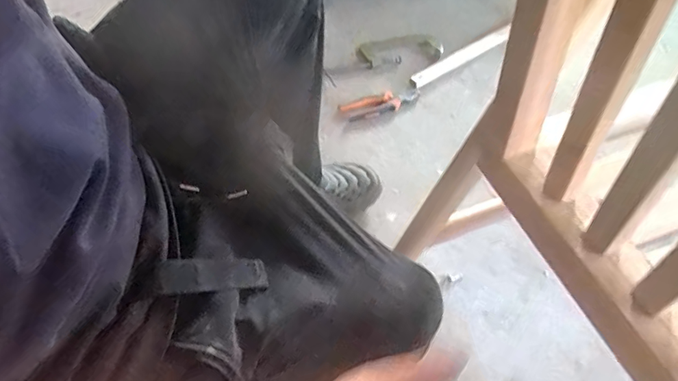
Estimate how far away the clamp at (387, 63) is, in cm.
109.8
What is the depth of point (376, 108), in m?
1.02
